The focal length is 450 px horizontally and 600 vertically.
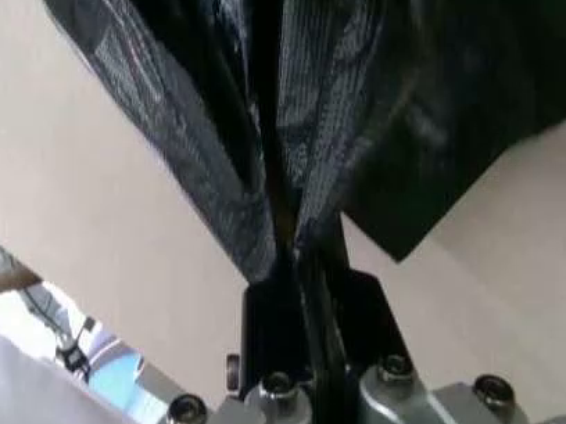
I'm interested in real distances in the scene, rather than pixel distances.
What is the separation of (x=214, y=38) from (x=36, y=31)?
32.1 centimetres

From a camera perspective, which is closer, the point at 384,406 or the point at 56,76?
the point at 384,406

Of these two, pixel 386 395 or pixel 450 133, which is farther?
pixel 450 133

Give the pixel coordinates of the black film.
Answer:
(269, 93)

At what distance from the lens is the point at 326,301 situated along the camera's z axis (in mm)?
116

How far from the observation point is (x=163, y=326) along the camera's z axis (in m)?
0.538

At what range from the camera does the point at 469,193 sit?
33.5 cm

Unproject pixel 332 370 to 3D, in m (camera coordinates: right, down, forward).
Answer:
(0.011, 0.027, 0.100)

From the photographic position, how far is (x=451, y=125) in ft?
0.914

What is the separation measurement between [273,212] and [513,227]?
0.908ft

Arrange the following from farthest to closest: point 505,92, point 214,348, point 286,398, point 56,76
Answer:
point 214,348, point 56,76, point 505,92, point 286,398

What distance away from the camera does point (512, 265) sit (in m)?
0.356

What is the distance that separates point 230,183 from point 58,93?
0.346 m

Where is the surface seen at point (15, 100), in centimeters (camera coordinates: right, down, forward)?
(-25.5, -8.0, 41.8)

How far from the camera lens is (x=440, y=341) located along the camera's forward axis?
16.47 inches

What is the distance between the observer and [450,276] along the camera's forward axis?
37.7cm

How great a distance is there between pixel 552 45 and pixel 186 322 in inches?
15.95

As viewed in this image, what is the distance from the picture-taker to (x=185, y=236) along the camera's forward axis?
445mm
